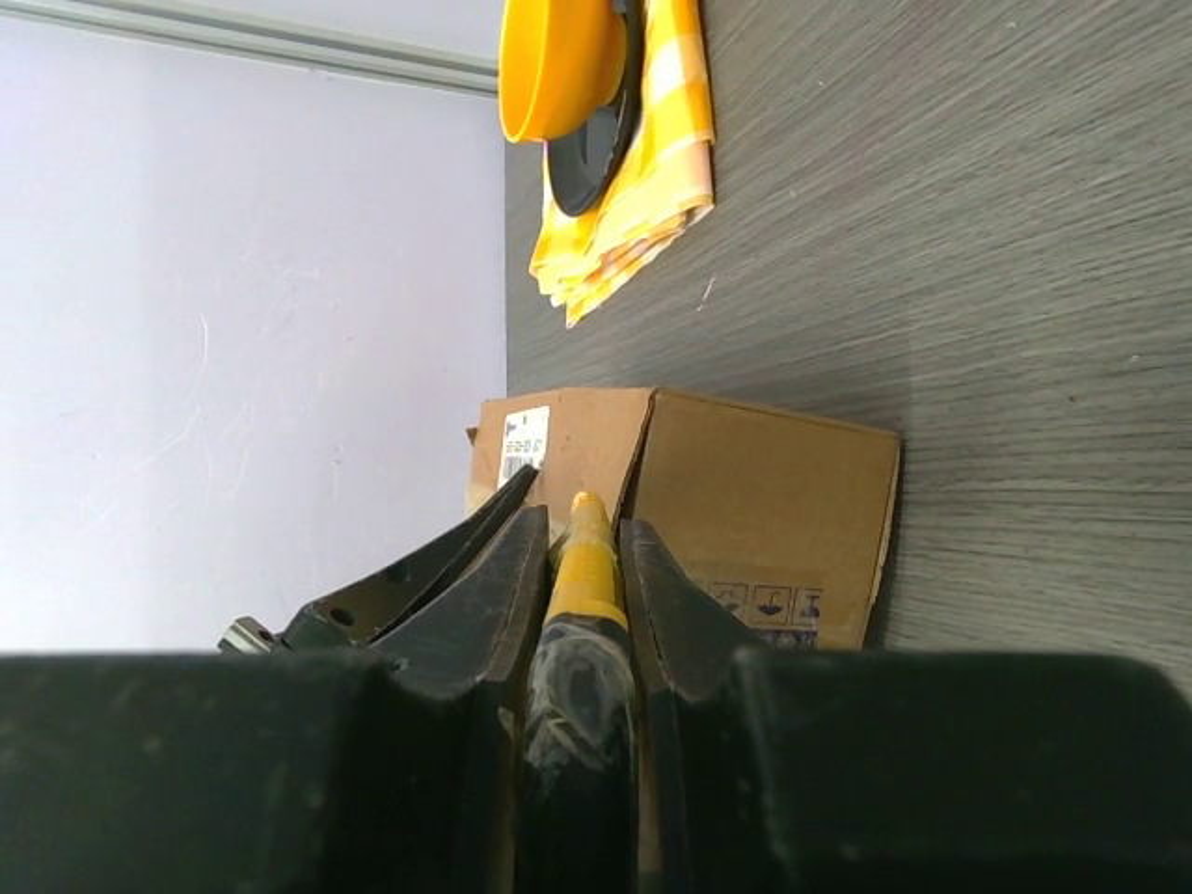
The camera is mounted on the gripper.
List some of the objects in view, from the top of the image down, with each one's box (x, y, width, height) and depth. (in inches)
yellow checkered cloth: [529, 0, 184, 328], 14.5 in
yellow bowl: [499, 0, 127, 143], 15.5 in
black plate: [546, 0, 98, 216], 18.4 in
cardboard box: [469, 389, 431, 259], 8.9 in

